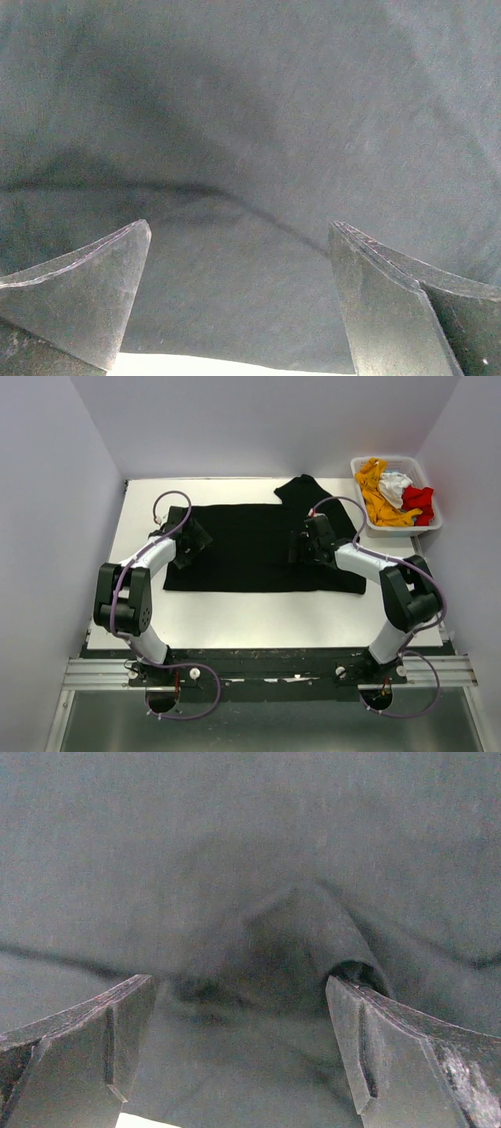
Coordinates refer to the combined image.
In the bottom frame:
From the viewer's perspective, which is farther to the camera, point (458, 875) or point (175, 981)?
point (175, 981)

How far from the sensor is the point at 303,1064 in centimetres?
17.3

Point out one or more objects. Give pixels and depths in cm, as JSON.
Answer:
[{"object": "raised tunnel-like wrinkle", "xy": [329, 940], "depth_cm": 15.3}]

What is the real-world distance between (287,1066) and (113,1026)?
0.351 ft

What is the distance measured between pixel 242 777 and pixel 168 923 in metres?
0.09

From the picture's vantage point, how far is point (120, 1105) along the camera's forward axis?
0.364 feet

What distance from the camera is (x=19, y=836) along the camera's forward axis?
0.592ft

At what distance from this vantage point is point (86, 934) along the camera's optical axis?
7.31 inches

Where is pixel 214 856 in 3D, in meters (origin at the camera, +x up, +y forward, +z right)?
(0.045, 0.164, -0.021)

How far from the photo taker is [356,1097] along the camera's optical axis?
0.369 feet

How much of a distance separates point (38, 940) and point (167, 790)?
0.12m

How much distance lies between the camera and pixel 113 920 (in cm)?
18.1

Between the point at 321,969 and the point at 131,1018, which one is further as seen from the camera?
the point at 321,969

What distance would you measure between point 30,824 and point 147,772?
0.08 metres

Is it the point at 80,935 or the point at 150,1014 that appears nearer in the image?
the point at 150,1014

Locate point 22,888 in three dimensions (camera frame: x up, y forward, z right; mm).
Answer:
(33, 187, -142)

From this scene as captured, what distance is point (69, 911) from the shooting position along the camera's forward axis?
0.605 ft

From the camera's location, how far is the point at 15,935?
194 mm
